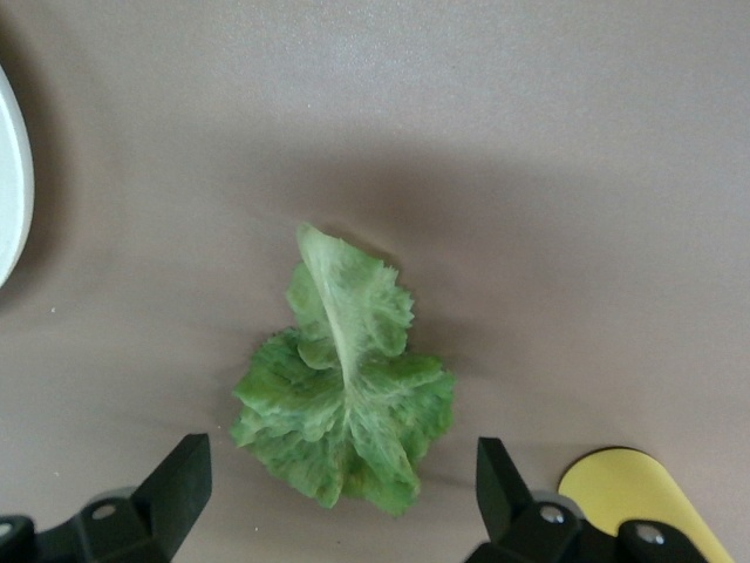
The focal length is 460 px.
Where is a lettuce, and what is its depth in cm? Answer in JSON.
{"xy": [345, 409], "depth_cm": 23.9}
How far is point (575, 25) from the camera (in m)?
0.18
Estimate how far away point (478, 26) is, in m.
0.19
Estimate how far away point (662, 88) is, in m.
0.19
